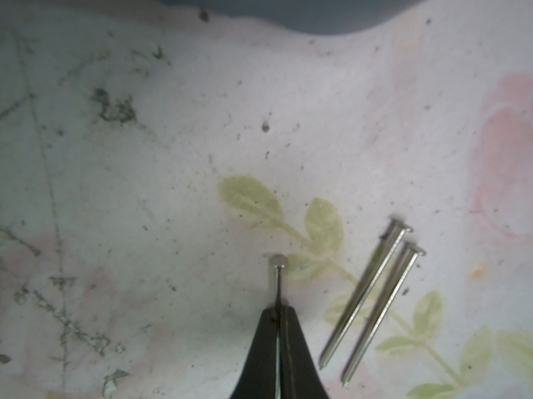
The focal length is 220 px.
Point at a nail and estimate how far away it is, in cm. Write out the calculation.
Position in the image: (398, 227)
Opposite edges: (327, 343), (404, 223)
Span in pixels = √((404 − 327)² + (343 − 223)²) = 143 px
Real span ≈ 6.2 cm
Depth = focal length × real span ÷ span in pixels = 220 × 6.2 ÷ 143 = 9.5 cm
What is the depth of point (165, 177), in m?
0.08
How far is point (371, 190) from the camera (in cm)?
8.5
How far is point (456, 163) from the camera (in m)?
0.08
